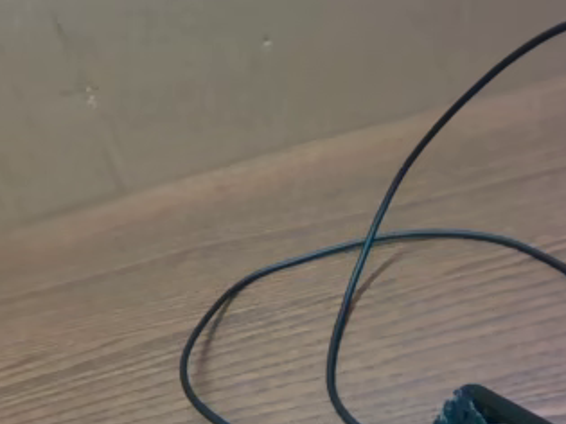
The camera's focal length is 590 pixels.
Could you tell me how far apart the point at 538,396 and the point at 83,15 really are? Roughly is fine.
About 485 mm.
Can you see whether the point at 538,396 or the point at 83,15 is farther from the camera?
The point at 83,15 is the farther one.
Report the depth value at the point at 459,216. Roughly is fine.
Approximately 451 mm.
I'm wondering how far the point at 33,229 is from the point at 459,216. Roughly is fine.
Around 438 mm, point to point.
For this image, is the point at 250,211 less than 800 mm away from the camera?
yes
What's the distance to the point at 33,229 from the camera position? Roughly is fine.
621 mm, roughly.
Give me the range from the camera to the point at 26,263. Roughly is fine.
Its depth is about 552 mm.
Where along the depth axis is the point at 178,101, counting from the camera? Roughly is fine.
I'd say 591 mm.
